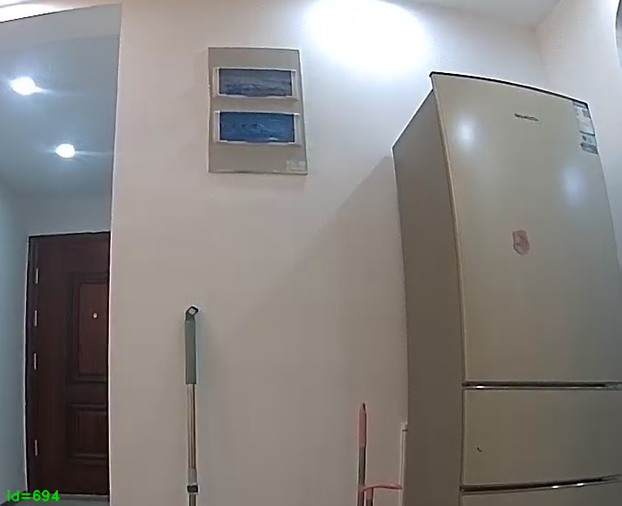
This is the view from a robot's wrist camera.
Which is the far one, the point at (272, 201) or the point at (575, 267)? The point at (272, 201) is farther.
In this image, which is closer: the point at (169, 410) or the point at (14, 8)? The point at (169, 410) is nearer the lens.
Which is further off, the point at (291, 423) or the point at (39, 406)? It's the point at (39, 406).
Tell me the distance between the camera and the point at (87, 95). Roughly 2.75 meters.
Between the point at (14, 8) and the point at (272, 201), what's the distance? I'd say 1.35 meters.
